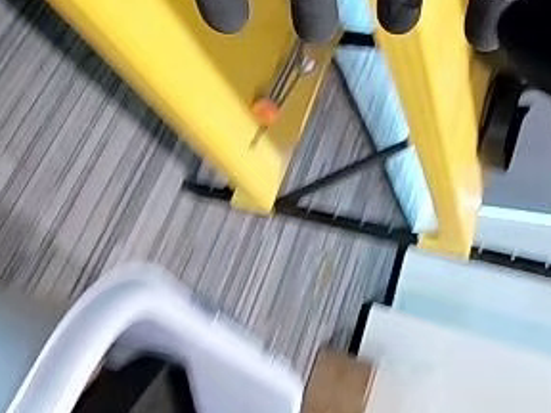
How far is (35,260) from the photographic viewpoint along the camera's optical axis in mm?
903

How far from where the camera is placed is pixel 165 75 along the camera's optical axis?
28.07 inches

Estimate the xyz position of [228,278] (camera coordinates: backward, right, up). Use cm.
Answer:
(-134.6, -10.2, -15.7)

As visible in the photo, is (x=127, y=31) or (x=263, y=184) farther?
(x=263, y=184)

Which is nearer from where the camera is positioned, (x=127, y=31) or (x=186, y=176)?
(x=127, y=31)

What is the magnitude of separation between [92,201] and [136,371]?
548 millimetres

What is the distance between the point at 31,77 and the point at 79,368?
586 millimetres

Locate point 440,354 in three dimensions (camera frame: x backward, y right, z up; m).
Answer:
(-2.131, 0.599, -0.535)

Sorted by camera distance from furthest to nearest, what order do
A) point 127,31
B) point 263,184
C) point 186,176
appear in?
point 186,176 > point 263,184 > point 127,31

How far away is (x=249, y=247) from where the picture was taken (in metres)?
1.395

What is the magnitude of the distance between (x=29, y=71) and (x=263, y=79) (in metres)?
0.315

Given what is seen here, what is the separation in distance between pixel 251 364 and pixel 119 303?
0.203 m

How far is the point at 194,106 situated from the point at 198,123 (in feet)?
0.087

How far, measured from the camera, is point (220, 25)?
0.180 meters

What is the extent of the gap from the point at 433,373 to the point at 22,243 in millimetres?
1617

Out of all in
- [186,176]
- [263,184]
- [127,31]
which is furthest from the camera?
[186,176]

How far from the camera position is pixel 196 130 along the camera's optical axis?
2.596 feet

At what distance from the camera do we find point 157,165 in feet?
3.518

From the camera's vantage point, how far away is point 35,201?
0.877m

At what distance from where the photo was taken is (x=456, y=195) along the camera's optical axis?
697mm

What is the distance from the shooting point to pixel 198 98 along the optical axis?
779mm

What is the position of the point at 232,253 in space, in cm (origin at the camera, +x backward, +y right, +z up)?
(-133.9, -9.4, -10.2)
